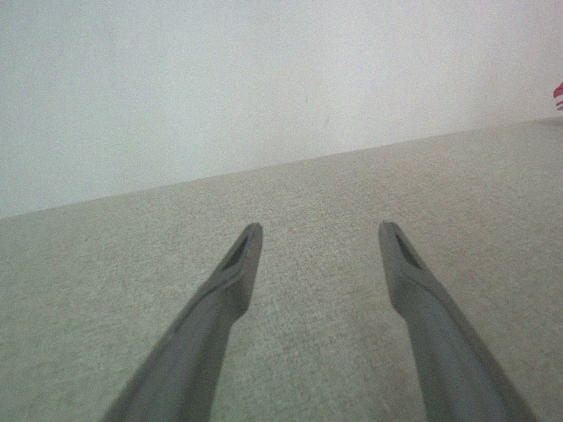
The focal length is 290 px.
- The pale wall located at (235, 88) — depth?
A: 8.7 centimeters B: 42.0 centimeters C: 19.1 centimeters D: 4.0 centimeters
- B
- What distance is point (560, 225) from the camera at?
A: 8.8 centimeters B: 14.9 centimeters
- B
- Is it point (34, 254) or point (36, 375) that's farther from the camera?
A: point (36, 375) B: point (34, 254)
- B
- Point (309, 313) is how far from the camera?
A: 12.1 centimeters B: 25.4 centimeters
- A
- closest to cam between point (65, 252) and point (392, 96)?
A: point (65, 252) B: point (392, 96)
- A
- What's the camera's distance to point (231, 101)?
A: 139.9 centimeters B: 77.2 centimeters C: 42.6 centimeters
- C
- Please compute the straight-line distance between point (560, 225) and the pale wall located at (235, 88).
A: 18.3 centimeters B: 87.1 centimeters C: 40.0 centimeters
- C
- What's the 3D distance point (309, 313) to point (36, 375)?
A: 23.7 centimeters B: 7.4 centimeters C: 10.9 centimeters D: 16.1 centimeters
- C
